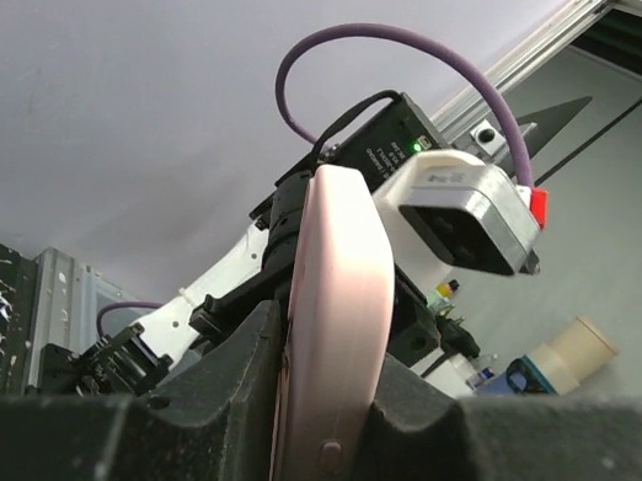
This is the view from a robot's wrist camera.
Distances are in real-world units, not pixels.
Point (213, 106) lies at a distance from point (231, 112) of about 2.8 centimetres.
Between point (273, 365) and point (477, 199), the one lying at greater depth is point (477, 199).
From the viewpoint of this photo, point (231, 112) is 68.2 centimetres away.
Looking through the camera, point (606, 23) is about 301.9 centimetres away.
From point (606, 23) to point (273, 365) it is 368.0 centimetres.
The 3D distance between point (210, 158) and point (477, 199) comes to 59.8 centimetres.
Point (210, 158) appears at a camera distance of 72.0 centimetres.
